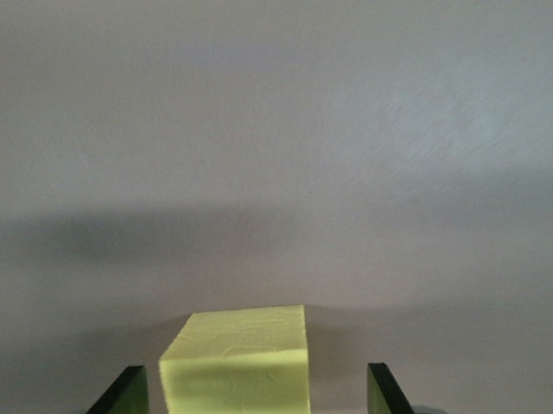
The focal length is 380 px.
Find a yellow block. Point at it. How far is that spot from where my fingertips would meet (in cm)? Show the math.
Where the fingertips would meet: pixel (259, 369), depth ≈ 16.4 cm
Yellow block: pixel (235, 367), depth ≈ 15.6 cm
Ahead = object depth − fingertip depth = 15.6 − 16.4 = -0.8 cm
Right of the fingertips ≈ -0.9 cm
Down from the fingertips ≈ -0.4 cm
Total distance = √(ahead² + right² + down²) = √((-0.8)² + (-0.9)² + (-0.4)²) = 1.3 cm
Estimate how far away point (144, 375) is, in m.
0.147
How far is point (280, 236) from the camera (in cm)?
21.3
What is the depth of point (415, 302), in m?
0.218
